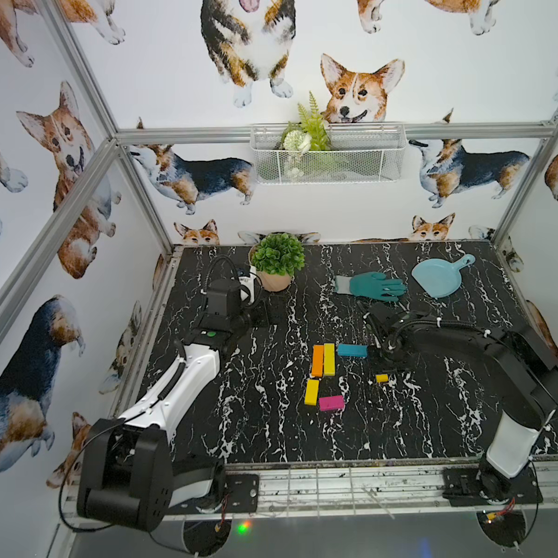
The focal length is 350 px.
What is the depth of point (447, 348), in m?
0.60
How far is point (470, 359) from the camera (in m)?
0.56
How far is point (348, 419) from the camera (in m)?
0.86
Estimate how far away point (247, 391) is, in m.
0.91
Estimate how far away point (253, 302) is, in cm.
71.7
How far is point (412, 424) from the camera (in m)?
0.85
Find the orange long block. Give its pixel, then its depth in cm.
(317, 353), 96.0 cm
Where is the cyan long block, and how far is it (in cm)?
(343, 350), 97.4 cm
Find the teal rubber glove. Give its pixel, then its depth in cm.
(379, 286), 110.2 cm
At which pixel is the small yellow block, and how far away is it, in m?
(312, 387), 0.900 m
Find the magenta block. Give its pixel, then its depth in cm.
(330, 402), 87.7 cm
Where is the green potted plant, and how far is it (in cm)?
(275, 262), 97.2 cm
